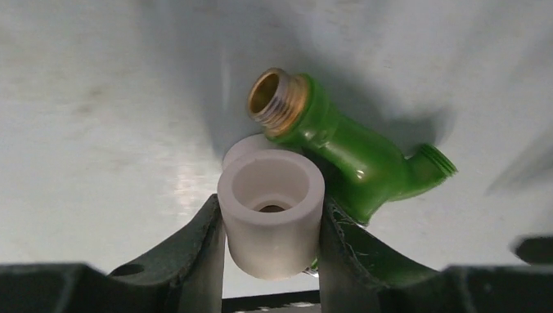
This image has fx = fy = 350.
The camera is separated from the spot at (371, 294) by 5.4 cm.
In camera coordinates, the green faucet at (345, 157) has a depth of 13.5 cm.
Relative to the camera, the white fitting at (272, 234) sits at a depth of 10.5 cm.
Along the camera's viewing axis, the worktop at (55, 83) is 11.9 cm out.
